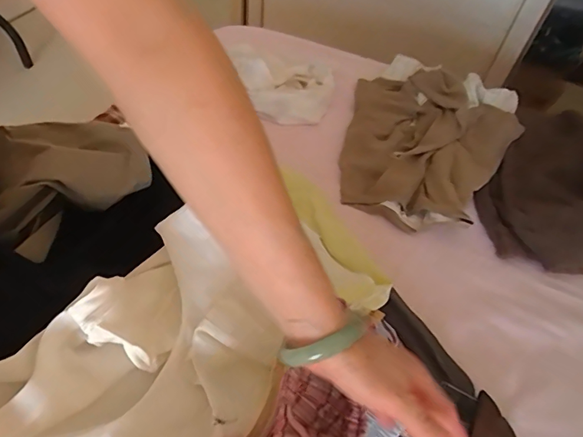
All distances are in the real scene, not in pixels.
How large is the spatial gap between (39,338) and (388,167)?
52.2 cm

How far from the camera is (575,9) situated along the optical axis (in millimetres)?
1627

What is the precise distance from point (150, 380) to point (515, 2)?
1.186 metres

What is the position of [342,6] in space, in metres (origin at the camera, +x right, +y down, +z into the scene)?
(0.151, -0.636, 1.360)

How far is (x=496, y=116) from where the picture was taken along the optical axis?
31.45 inches

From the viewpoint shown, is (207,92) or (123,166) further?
(123,166)

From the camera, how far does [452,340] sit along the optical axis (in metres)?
0.552

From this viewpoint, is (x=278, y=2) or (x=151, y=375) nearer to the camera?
(x=151, y=375)

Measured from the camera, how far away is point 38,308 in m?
0.405

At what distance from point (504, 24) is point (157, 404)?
1.215 meters

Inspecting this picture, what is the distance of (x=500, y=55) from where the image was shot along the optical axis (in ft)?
4.178

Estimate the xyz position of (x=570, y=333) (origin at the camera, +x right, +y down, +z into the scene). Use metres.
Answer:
(0.341, 0.142, 0.580)

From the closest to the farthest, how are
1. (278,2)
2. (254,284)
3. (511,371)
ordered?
(254,284)
(511,371)
(278,2)

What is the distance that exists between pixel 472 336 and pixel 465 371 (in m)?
0.047

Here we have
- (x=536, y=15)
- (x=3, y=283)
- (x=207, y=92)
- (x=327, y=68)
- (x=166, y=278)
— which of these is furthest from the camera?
(x=536, y=15)

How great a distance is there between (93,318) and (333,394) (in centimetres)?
23.6

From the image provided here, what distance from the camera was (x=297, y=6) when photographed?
55.38 inches

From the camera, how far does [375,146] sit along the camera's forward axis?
0.726 m

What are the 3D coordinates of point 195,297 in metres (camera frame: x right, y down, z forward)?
(-0.100, 0.082, 0.461)

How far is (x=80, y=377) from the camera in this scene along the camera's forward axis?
40.7 cm

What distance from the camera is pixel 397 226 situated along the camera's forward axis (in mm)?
654

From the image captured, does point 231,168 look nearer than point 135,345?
Yes

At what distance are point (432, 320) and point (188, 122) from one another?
0.419 meters
